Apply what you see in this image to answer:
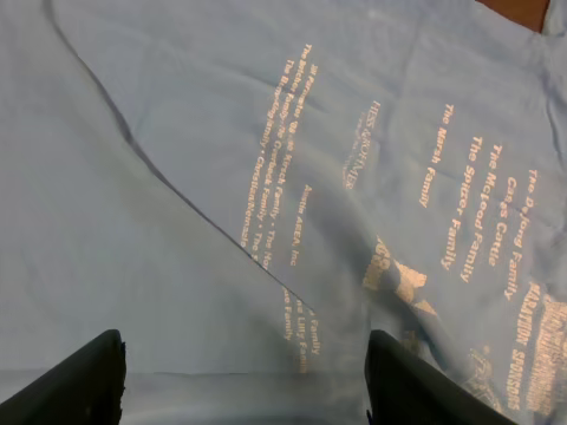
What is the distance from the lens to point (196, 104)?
0.782ft

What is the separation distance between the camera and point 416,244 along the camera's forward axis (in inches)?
11.13

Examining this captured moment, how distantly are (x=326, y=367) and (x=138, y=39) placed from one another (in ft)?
0.790

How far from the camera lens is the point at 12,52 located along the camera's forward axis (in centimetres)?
20.5

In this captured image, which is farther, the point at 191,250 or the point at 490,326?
the point at 490,326

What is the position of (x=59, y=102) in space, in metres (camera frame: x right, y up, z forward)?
(-0.130, 0.064, 0.211)

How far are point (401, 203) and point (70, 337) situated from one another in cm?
23.0

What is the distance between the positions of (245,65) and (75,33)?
4.14 inches

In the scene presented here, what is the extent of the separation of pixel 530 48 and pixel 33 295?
0.410 m

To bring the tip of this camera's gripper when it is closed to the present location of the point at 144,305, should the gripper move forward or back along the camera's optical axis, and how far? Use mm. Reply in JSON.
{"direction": "forward", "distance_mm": 124}

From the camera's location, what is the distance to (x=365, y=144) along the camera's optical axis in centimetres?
27.6

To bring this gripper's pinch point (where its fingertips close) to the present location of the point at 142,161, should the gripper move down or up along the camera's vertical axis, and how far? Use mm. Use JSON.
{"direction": "up", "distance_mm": 65}

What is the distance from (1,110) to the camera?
20.1 cm

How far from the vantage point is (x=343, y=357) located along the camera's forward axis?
0.846 feet

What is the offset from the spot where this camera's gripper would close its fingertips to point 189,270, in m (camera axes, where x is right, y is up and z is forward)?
(-0.048, -0.002, 0.134)

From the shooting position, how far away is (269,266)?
246 millimetres

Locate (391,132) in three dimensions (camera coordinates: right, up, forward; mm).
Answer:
(77, 57, 284)

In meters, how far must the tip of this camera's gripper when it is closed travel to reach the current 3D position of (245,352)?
0.152

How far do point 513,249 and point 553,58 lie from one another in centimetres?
16.9

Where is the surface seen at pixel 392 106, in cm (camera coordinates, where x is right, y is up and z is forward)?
(7.8, 7.7, 28.6)

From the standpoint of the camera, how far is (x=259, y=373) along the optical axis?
0.238 meters

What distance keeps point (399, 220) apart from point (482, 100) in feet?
0.404

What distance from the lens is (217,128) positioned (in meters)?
0.242

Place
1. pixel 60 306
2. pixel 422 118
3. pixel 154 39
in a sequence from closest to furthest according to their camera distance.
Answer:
pixel 60 306 → pixel 154 39 → pixel 422 118

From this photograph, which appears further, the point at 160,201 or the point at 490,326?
the point at 490,326

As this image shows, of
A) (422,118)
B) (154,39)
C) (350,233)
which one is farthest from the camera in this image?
(422,118)

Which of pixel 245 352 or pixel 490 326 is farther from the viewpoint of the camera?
pixel 490 326
